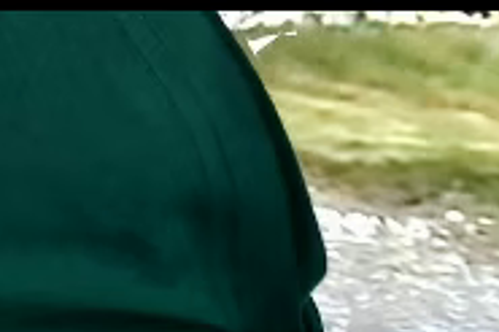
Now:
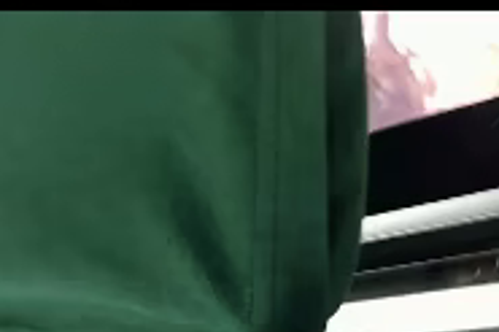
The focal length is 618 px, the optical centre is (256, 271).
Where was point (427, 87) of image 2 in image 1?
out of view
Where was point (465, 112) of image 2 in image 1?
out of view
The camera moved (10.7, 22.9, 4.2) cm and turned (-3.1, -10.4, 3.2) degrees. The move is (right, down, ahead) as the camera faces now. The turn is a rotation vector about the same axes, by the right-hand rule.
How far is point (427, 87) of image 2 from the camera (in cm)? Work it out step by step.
Same point in image 1: out of view, so can't triangulate
Depth by eye: about 24.2 cm
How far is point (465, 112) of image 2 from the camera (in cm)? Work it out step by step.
Same point in image 1: out of view, so can't triangulate
Depth by eye: about 24.3 cm
